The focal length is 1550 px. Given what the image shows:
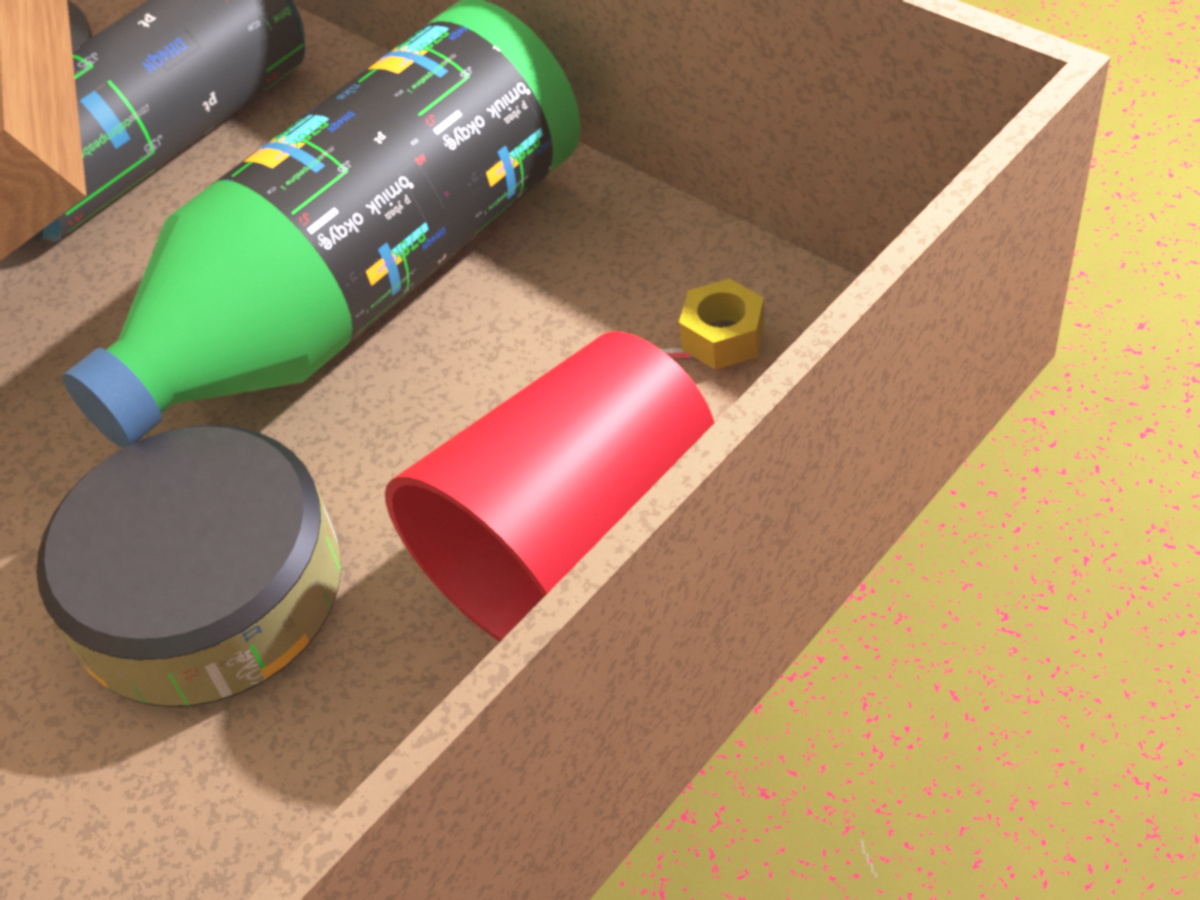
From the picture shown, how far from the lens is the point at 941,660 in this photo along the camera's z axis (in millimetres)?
446

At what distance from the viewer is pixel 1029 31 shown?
432 mm

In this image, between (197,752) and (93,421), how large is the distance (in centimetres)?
11.6

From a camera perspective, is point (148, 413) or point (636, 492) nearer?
point (636, 492)

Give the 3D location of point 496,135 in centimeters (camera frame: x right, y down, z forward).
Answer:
(-3.5, -10.6, 52.5)

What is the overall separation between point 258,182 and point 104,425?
91 mm

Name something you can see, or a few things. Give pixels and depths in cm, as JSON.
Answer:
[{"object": "cup", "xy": [545, 477], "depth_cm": 41.8}, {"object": "bottle", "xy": [335, 219], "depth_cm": 49.3}]

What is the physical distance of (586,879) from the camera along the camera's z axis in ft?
1.321

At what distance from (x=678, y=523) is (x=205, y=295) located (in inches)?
8.03

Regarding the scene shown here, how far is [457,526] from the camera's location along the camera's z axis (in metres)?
0.467

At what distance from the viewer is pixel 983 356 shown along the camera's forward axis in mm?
456

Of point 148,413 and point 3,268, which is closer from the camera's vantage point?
point 148,413

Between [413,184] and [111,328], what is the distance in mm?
136

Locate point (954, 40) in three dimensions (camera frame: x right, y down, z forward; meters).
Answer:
(0.101, -0.117, 0.444)

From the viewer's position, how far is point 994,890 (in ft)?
1.320

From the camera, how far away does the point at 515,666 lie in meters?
0.319

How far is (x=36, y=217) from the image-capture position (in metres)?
0.493
